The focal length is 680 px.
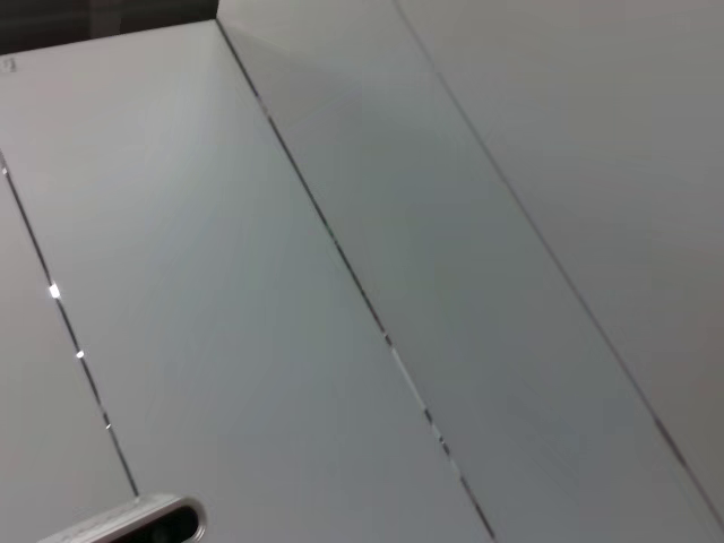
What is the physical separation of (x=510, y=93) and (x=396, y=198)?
264 millimetres

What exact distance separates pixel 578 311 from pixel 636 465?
0.531 ft

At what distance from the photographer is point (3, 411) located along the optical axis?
83.4 centimetres

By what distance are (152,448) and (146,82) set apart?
1.844ft

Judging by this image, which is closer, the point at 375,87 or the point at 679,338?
the point at 679,338

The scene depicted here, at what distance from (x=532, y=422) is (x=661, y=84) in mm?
427

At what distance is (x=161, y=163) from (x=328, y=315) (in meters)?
0.337

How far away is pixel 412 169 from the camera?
835 mm

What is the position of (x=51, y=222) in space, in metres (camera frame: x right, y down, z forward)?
(-0.433, -0.069, 0.940)

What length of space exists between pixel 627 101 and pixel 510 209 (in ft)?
0.607

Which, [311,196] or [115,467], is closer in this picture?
[115,467]

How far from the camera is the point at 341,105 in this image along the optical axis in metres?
0.921

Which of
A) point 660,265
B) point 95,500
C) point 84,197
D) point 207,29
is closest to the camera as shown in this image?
point 660,265

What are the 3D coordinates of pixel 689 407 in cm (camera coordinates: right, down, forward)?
(27.8, 11.7, 60.2)

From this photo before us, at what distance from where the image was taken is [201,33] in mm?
1145

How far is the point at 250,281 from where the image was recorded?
1000 millimetres

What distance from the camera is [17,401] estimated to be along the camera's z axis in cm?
84.2

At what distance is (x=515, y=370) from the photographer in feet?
2.623

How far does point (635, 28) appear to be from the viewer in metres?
0.525

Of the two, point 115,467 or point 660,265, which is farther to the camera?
point 115,467

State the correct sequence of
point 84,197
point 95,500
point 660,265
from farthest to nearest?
point 84,197
point 95,500
point 660,265

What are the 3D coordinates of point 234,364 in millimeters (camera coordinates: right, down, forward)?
(-186, 127, 947)

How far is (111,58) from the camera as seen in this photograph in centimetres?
106.9
